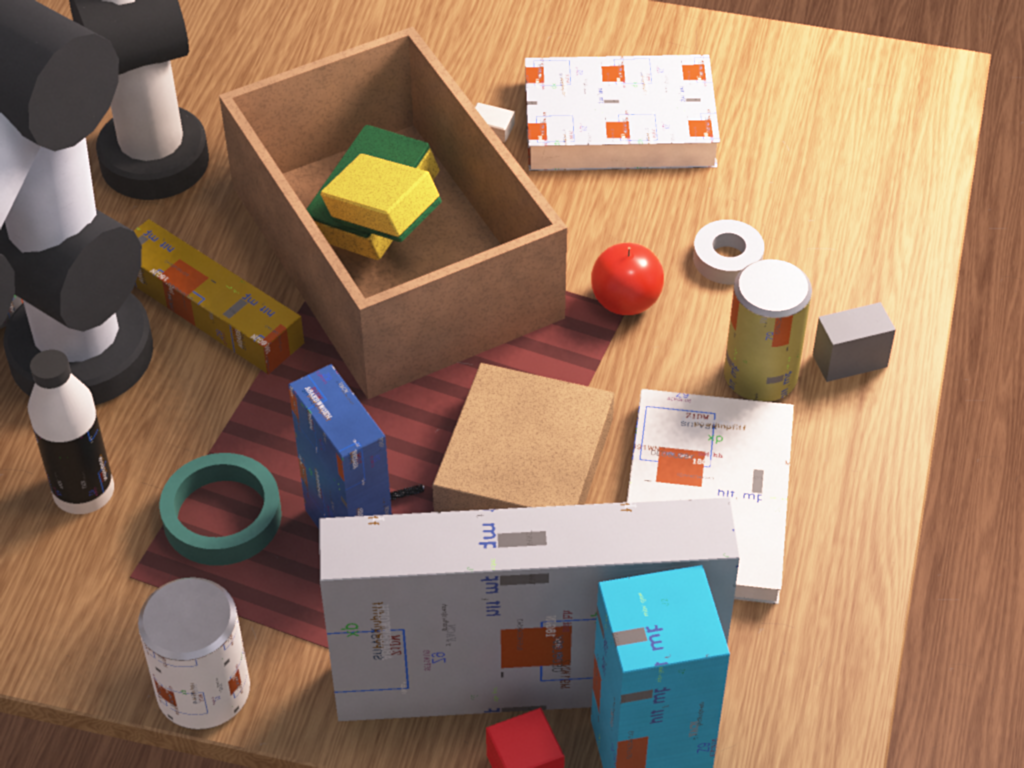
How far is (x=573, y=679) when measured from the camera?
1.605 meters

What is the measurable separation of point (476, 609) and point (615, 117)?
2.186ft

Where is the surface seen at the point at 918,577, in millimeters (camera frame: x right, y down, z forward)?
(552, 263, 2816)

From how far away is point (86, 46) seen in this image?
62.40 inches

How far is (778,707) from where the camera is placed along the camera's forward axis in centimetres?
164.0

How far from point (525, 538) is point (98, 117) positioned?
486 millimetres

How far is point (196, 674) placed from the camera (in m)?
1.562

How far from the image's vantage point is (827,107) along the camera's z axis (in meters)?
2.076

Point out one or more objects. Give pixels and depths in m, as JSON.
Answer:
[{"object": "book", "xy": [721, 465], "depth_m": 1.764}]

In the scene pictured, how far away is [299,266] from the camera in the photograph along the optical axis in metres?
1.881

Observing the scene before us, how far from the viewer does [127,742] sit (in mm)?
2658

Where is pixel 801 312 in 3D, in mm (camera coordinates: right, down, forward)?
(245, -60, 1752)

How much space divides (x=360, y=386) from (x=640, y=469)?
10.52 inches

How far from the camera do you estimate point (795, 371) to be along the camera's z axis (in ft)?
5.967

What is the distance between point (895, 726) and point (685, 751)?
1.200 meters

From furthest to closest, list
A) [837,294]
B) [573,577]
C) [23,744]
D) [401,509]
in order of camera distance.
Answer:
[23,744] > [837,294] > [401,509] > [573,577]

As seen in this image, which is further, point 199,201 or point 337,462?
point 199,201

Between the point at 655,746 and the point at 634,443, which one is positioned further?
the point at 634,443
